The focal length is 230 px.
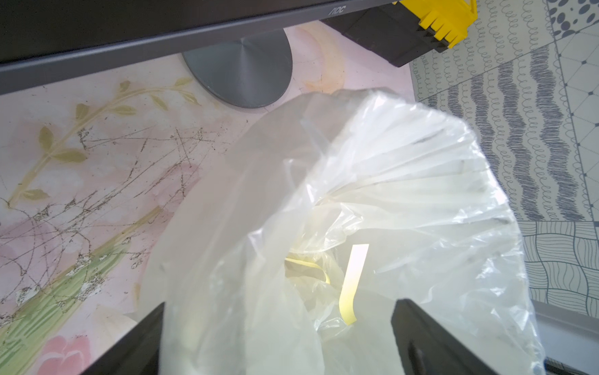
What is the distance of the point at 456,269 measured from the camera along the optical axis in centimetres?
19.6

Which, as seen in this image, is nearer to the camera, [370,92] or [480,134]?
[370,92]

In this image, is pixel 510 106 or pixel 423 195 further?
pixel 510 106

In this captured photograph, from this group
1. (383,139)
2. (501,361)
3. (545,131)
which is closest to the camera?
(383,139)

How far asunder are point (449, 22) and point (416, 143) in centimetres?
46.7

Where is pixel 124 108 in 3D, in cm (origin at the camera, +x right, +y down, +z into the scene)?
(-23.0, -9.7, 28.5)

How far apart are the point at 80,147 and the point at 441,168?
372mm

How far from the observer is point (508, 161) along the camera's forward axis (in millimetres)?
591

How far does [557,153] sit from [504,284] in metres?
0.545

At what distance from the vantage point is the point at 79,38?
111 mm

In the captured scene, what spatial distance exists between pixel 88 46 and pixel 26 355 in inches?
11.79

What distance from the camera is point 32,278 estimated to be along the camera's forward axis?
0.225 metres

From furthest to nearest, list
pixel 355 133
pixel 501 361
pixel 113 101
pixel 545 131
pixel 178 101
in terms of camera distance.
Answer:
pixel 545 131 → pixel 178 101 → pixel 113 101 → pixel 501 361 → pixel 355 133

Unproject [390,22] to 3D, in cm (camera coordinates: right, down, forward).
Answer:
(17.4, -29.8, 44.8)

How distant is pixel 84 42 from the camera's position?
0.114 metres

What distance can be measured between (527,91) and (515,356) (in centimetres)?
62.1

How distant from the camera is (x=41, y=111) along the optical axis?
0.243 m

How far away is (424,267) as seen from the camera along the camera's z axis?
0.679 feet

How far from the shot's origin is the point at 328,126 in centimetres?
9.8

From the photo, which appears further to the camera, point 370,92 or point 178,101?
point 178,101

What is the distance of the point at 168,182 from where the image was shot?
304mm

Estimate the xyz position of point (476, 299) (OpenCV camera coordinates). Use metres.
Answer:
(0.138, 0.083, 0.189)

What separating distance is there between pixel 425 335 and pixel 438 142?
0.337 ft
